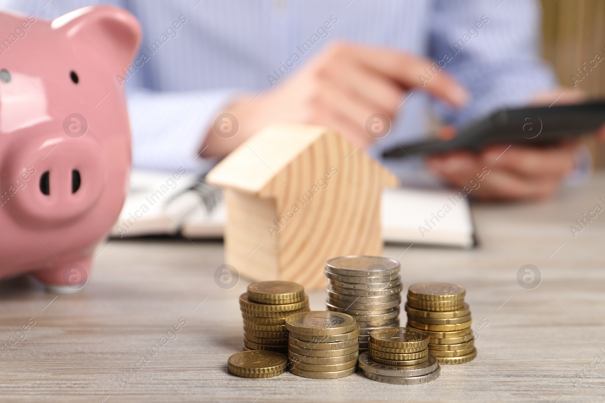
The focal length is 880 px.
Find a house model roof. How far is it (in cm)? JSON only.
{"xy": [277, 158], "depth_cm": 39.0}
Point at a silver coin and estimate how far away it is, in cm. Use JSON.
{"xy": [397, 369], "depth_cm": 30.0}
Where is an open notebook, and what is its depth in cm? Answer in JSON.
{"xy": [210, 212], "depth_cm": 49.7}
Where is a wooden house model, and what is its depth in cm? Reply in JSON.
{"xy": [299, 203], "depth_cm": 38.4}
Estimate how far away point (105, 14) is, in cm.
36.6
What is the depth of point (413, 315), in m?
0.33
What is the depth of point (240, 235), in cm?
41.2
